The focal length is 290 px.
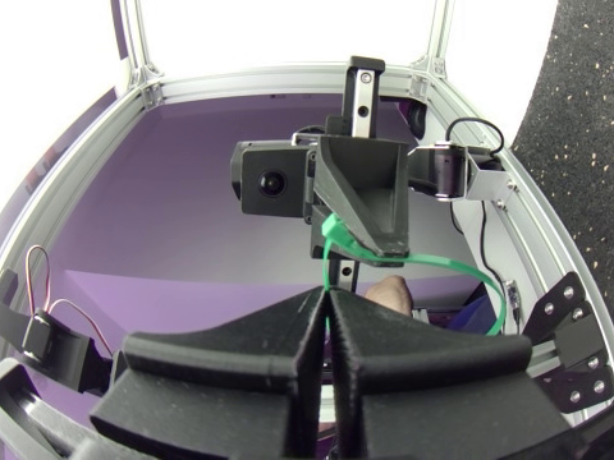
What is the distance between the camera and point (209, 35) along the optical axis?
558 millimetres

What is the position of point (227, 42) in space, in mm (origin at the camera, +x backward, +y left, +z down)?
(-577, 203, -446)

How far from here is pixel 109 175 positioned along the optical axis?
2027 mm

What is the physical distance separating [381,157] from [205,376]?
0.135 metres

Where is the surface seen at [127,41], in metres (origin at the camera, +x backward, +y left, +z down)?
(-0.507, 0.463, -0.457)

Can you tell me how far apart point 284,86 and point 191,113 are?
2.616m

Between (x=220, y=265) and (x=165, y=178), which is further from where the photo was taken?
(x=165, y=178)

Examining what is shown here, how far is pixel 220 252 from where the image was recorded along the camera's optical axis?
1533 millimetres

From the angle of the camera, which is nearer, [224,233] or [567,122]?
[567,122]

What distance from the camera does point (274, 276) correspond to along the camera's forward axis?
1.442 metres

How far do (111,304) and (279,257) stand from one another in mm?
1119

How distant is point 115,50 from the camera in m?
0.485

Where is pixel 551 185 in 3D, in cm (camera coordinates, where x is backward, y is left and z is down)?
(-27.4, -31.4, -5.3)

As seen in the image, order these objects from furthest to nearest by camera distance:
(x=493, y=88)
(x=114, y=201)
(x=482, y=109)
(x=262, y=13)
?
(x=114, y=201), (x=262, y=13), (x=482, y=109), (x=493, y=88)

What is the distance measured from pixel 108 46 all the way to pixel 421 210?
1753 millimetres

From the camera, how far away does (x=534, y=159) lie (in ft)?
1.001

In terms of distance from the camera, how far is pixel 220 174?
1983 millimetres

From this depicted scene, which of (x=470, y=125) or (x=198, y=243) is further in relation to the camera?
(x=198, y=243)

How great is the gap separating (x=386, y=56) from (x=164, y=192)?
1.750m

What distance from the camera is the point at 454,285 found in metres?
1.484

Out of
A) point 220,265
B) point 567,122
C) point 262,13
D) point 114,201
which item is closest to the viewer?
point 567,122

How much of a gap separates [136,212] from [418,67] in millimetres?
1852

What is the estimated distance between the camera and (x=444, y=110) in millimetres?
536
